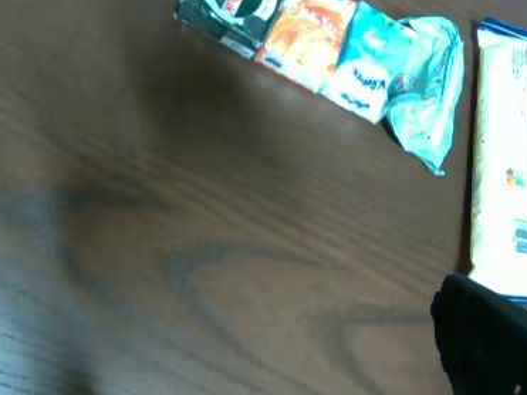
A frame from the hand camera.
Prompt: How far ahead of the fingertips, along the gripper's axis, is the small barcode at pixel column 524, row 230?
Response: The small barcode at pixel column 524, row 230: 8.2 in.

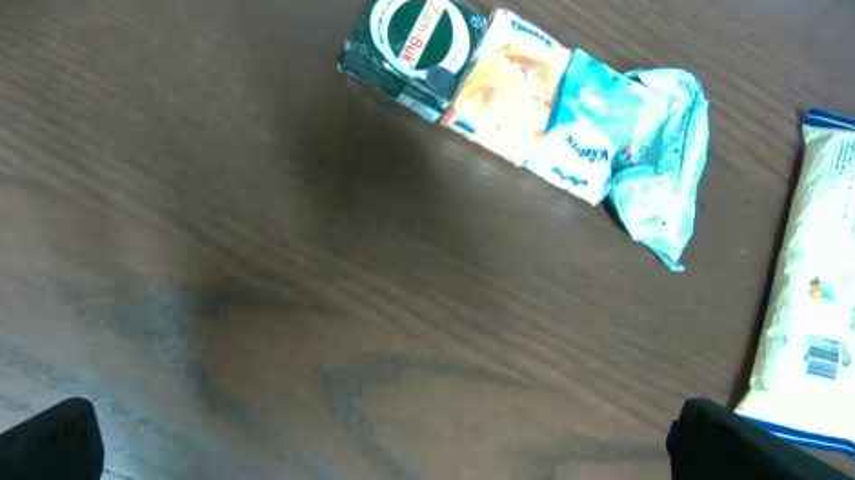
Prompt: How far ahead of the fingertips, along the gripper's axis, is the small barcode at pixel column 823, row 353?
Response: The small barcode at pixel column 823, row 353: 8.2 in.

